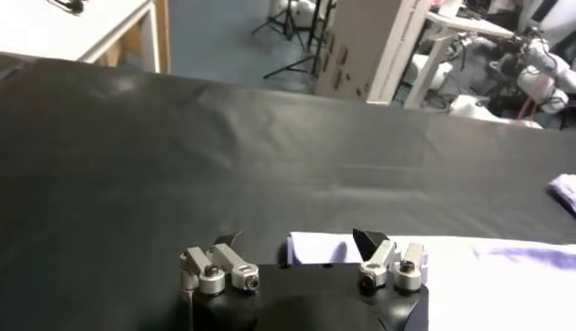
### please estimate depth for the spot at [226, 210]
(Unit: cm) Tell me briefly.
The distance from the camera to the spot at [226, 210] is 24.9 centimeters.

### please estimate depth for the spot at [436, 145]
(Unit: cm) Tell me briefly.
The distance from the camera to the spot at [436, 145] is 39.8 centimeters.

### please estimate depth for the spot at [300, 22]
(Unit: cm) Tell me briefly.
The distance from the camera to the spot at [300, 22] is 327.9 centimeters.

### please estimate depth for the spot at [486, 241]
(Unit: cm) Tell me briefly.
The distance from the camera to the spot at [486, 241] is 26.3 centimeters.

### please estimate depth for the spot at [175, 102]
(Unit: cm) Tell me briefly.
The distance from the camera to the spot at [175, 102] is 35.3 centimeters.

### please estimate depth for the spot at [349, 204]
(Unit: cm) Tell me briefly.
The distance from the camera to the spot at [349, 204] is 28.2 centimeters.

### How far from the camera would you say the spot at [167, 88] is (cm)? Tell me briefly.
The distance from the camera to the spot at [167, 88] is 37.2 centimeters.

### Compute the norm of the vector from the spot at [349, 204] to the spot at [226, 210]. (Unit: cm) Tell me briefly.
Measured in 3D, the distance from the spot at [349, 204] to the spot at [226, 210] is 11.6 centimeters.

